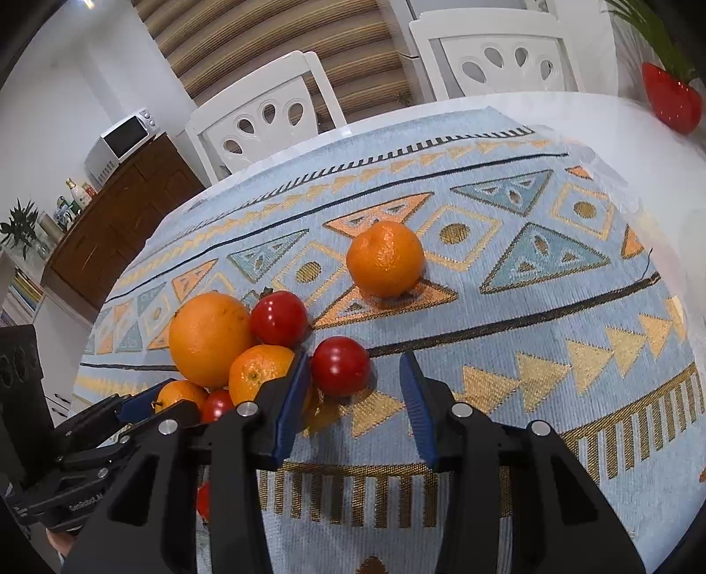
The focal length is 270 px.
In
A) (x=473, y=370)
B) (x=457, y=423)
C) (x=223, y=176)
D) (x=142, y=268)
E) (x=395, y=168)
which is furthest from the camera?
(x=223, y=176)

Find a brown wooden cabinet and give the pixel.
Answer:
(119,221)

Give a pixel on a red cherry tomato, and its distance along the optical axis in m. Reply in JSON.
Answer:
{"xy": [341, 365], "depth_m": 0.117}

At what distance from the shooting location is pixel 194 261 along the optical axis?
0.270m

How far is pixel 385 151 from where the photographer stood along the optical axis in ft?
0.878

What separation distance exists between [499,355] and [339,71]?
1.699 m

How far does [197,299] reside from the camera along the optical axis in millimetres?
144

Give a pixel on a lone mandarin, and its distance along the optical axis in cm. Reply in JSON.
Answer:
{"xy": [384, 258], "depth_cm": 13.4}

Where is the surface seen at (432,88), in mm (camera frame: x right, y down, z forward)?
(152, -386, 398)

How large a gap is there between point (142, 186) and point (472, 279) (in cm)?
170.2

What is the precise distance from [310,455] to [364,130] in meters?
0.392

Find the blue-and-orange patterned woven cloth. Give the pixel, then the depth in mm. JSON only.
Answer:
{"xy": [551, 309], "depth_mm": 111}

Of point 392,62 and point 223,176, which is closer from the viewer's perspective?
point 223,176

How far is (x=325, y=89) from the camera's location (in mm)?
463

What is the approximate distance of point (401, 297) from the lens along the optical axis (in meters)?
0.151

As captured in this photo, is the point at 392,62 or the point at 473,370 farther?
the point at 392,62

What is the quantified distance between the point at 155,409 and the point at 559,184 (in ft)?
1.031

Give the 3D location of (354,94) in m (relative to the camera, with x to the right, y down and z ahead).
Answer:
(0.011, -1.165, 1.306)

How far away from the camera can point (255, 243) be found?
0.236 metres

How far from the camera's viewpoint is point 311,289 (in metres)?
0.180

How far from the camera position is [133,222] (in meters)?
1.071
